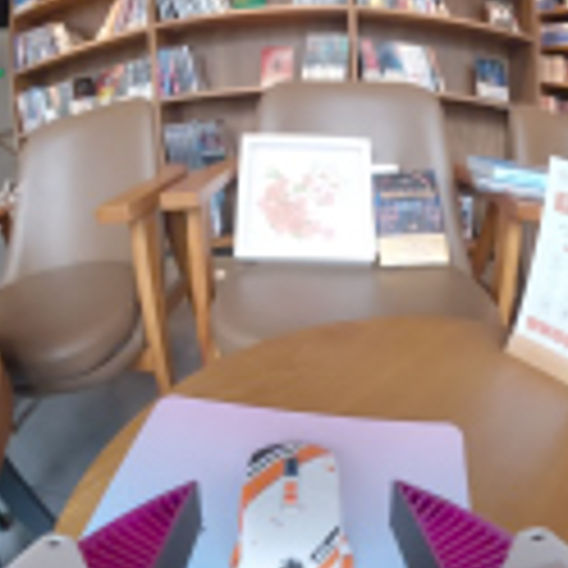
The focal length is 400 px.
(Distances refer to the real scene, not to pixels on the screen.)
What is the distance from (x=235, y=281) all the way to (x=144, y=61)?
4.663 feet

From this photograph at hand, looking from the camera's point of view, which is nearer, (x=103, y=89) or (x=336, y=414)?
(x=336, y=414)

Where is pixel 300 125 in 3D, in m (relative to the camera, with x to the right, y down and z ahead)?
(0.034, -0.371, 0.886)

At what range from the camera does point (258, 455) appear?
24.9 centimetres

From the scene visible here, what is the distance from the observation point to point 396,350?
0.398 meters

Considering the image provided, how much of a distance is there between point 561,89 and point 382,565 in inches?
144.00

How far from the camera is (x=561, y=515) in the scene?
203mm

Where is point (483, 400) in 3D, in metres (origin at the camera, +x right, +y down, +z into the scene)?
(0.182, 0.102, 0.322)

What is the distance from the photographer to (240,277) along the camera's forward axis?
0.784 meters

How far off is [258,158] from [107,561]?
0.854m

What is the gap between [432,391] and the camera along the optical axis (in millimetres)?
338

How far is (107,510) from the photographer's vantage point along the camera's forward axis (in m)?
0.235

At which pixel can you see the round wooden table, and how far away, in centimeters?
[542,423], 28.7 centimeters

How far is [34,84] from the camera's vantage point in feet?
5.444

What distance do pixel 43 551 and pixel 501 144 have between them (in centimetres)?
227.7

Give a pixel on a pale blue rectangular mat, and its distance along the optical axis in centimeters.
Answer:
(300, 460), 23.9 centimeters

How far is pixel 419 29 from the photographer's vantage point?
1579mm

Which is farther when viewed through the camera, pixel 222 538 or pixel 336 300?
pixel 336 300

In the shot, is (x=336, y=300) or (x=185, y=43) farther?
(x=185, y=43)
